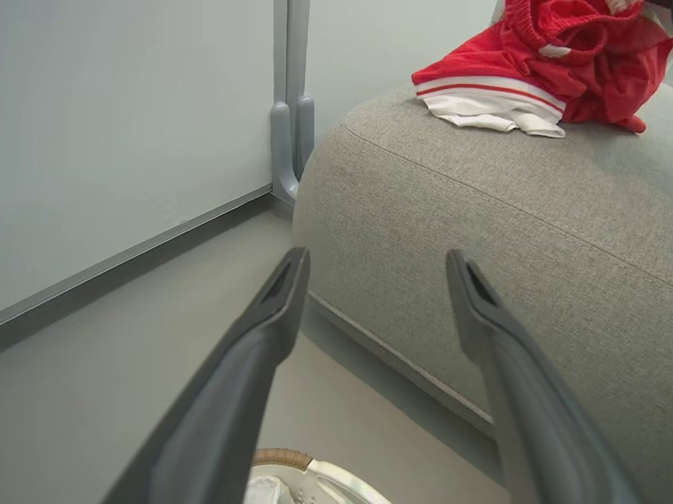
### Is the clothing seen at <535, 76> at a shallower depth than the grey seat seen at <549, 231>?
nope

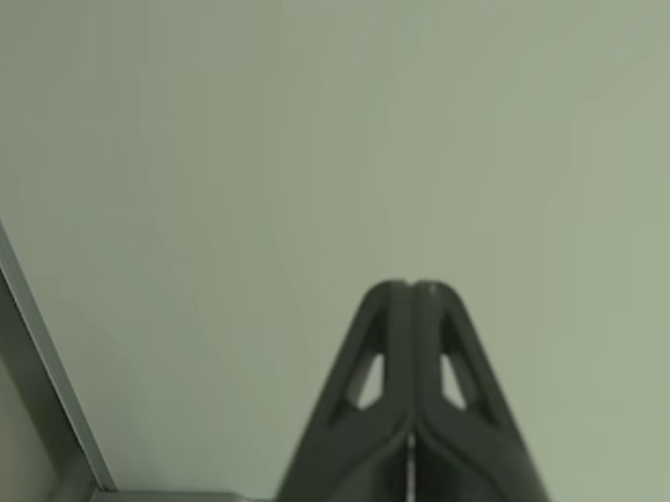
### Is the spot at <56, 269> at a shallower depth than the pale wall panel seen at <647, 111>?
nope

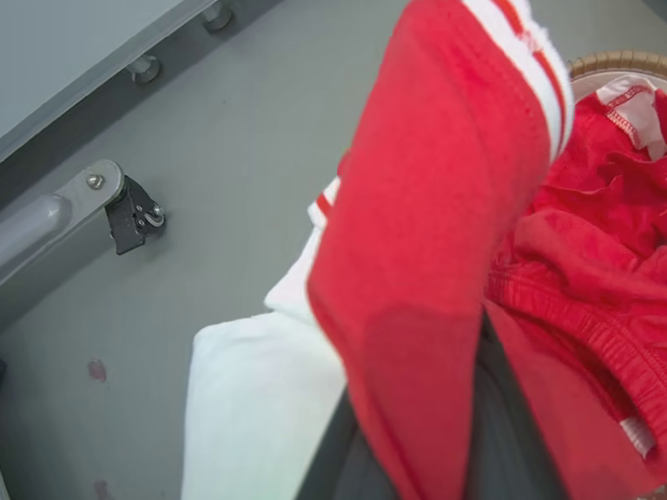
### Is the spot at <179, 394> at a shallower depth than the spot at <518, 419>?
nope

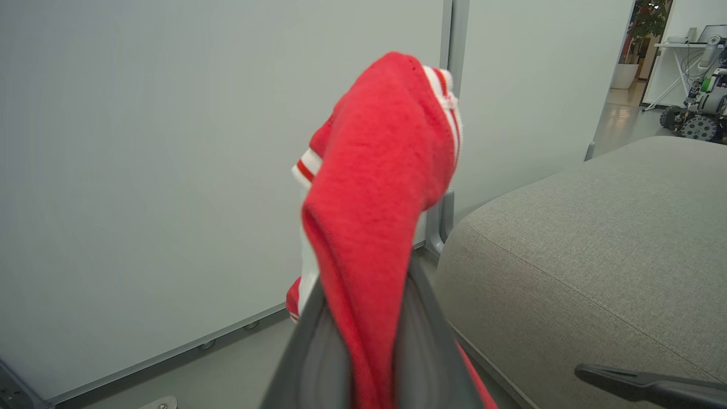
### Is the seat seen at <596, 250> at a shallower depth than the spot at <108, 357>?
yep

